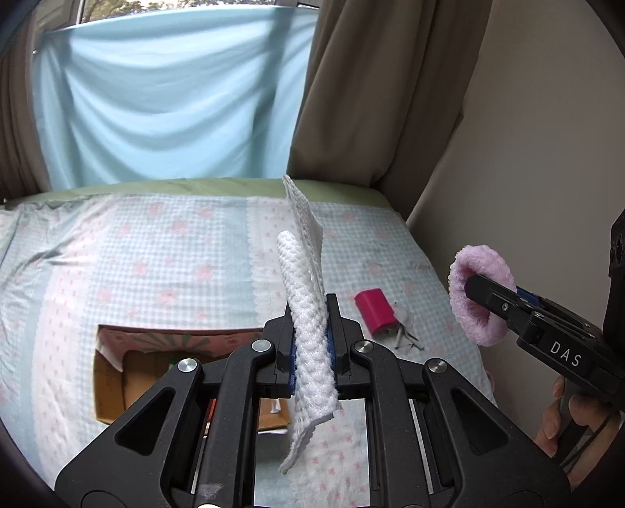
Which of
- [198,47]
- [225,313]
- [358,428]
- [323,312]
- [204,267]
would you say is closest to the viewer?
[323,312]

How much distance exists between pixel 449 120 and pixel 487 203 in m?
0.34

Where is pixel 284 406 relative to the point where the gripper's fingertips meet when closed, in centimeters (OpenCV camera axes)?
(-4.2, 21.3, 16.2)

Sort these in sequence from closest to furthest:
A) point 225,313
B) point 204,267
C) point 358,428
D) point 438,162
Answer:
point 358,428
point 225,313
point 204,267
point 438,162

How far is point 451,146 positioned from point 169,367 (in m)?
1.08

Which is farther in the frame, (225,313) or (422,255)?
(422,255)

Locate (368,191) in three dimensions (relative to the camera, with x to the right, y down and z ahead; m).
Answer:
(0.220, -0.188, 0.932)

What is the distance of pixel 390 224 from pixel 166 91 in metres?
0.96

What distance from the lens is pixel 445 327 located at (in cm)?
54.7

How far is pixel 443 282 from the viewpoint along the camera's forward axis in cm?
84.0

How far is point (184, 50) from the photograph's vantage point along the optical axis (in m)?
0.57

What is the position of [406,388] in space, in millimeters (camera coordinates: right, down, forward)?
(30, 48, 61)

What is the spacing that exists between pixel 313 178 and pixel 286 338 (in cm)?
86.8

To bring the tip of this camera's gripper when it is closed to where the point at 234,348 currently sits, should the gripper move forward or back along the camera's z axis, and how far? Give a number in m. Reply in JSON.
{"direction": "forward", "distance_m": 0.260}

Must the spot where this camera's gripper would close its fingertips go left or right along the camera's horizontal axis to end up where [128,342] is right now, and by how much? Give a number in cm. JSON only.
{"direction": "left", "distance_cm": 33.5}

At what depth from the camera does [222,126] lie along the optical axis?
84.0cm

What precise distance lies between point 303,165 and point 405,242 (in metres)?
0.46

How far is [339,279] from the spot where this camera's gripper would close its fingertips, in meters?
0.48

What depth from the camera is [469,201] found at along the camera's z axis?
72.0 cm

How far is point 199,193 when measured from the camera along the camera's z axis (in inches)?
27.12

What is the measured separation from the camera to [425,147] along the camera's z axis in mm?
810

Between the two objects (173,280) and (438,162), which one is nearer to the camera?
(173,280)

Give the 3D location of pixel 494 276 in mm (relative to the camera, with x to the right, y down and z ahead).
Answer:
(128, 27, 133)

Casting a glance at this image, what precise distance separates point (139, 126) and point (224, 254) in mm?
703

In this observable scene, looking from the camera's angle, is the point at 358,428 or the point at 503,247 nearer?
the point at 358,428

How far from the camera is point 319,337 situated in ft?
0.27

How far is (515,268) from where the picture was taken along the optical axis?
543 millimetres
